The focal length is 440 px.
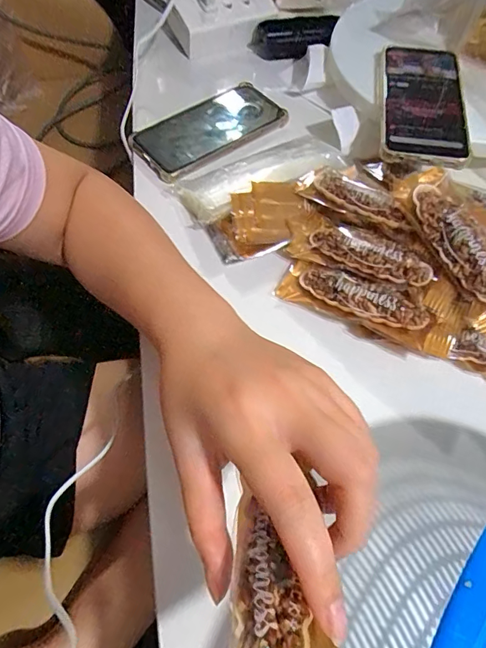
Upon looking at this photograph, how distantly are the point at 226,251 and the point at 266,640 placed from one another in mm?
290

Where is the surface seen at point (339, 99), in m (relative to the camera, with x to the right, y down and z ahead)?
(0.107, -0.248, 0.484)

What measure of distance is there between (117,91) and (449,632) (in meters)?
1.073

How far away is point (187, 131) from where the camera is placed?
1.549 feet

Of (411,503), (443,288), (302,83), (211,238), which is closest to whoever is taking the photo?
(411,503)

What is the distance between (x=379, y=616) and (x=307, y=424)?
166 millimetres

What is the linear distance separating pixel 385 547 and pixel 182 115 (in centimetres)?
45.7

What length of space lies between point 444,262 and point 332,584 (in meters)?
0.251

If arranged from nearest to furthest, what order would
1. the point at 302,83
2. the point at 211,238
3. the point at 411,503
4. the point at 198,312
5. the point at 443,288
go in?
the point at 198,312
the point at 411,503
the point at 443,288
the point at 211,238
the point at 302,83

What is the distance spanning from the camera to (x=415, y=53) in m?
0.468

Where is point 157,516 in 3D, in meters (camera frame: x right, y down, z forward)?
(-0.056, 0.127, 0.288)

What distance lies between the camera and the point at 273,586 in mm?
166

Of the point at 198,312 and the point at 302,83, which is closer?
the point at 198,312

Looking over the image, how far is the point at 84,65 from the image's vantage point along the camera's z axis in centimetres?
94.6

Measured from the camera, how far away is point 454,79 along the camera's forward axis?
0.445 m

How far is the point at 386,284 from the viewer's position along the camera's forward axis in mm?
338

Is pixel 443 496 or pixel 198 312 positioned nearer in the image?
pixel 198 312

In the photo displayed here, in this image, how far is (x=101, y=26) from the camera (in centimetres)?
91.9

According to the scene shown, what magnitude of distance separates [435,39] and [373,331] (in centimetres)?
38.5

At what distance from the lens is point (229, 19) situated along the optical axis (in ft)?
1.808

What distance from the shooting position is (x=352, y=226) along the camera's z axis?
0.367 m

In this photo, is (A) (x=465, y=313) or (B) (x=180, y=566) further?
(A) (x=465, y=313)

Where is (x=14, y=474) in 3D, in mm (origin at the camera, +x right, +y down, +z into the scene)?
(-268, 176, 514)
